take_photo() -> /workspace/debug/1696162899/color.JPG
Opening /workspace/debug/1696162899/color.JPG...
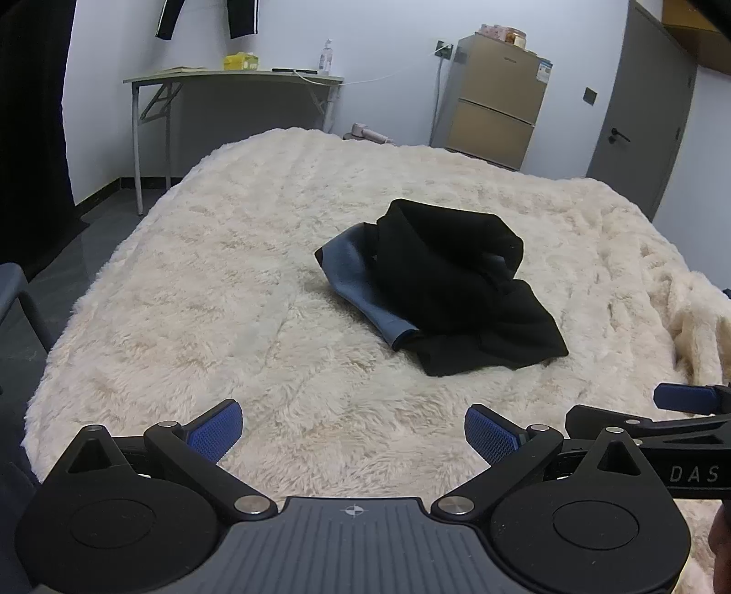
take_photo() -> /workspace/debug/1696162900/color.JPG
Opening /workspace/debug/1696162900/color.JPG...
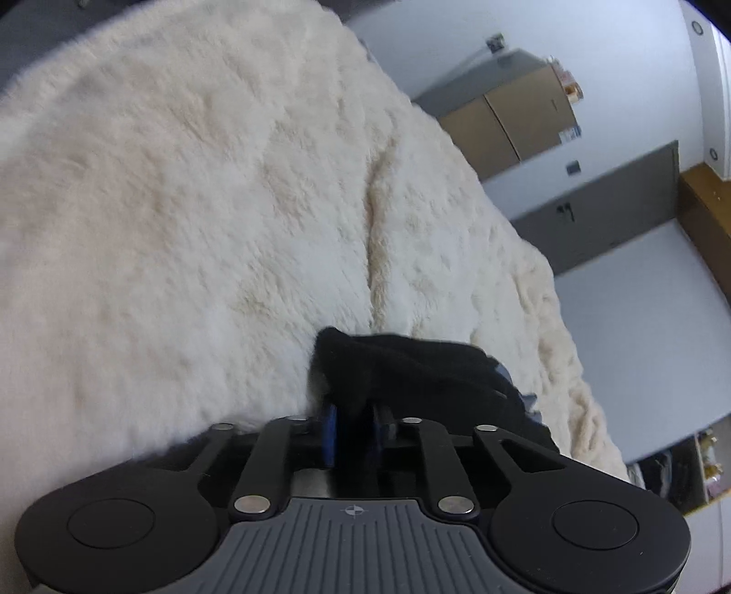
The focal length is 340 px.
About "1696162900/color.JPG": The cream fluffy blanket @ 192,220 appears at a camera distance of 11 centimetres.
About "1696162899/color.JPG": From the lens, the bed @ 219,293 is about 33 centimetres away.
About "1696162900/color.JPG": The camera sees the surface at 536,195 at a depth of 178 centimetres.
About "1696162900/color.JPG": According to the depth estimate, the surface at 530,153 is 118 centimetres from the camera.
